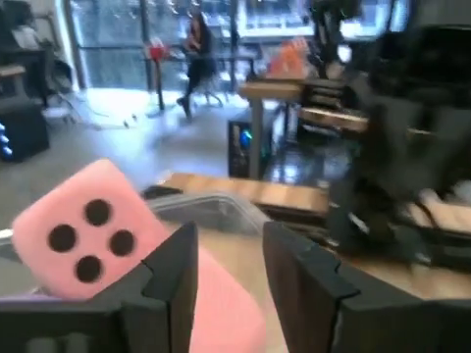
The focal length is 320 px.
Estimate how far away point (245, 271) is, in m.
0.418
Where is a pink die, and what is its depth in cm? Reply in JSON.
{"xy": [88, 230], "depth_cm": 19.3}
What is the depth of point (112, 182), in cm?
19.9
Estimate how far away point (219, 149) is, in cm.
318.3
